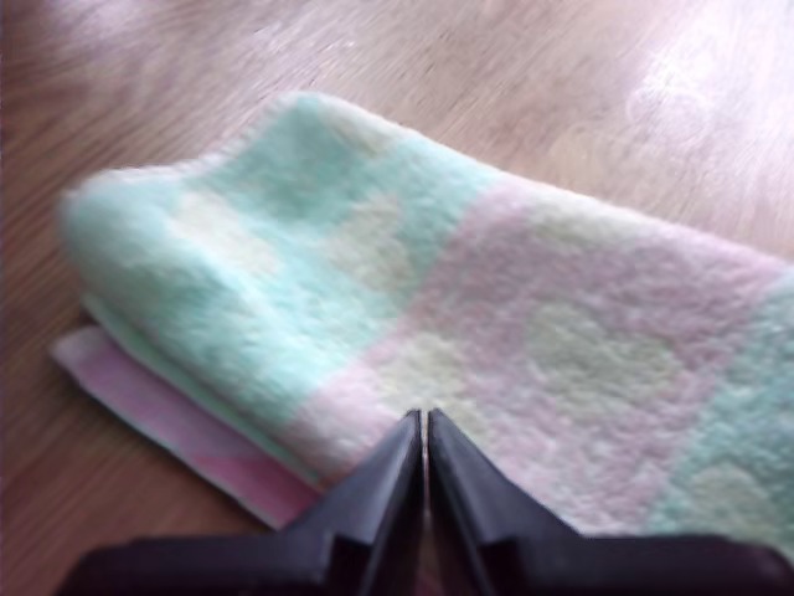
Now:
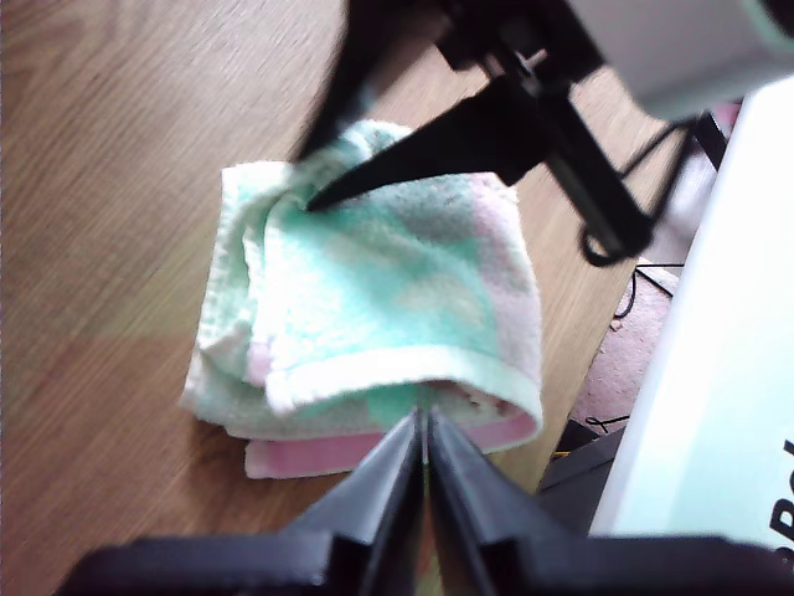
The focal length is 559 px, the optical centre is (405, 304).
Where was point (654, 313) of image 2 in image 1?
hidden
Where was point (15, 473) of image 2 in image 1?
out of view
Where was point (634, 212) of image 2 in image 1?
moved
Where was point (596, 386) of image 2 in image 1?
hidden
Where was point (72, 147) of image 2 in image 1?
[46, 222]
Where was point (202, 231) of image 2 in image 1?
hidden
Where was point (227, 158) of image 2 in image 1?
hidden
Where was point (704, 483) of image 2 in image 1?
out of view
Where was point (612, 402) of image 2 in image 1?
hidden
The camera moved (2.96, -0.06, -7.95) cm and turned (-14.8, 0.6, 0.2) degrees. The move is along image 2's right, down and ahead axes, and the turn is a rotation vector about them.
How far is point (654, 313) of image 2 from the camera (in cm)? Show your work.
In image 1: hidden, so can't triangulate
Estimated depth ≈ 116.0 cm
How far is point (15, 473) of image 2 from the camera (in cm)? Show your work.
In image 1: out of view, so can't triangulate
Estimated depth ≈ 18.9 cm
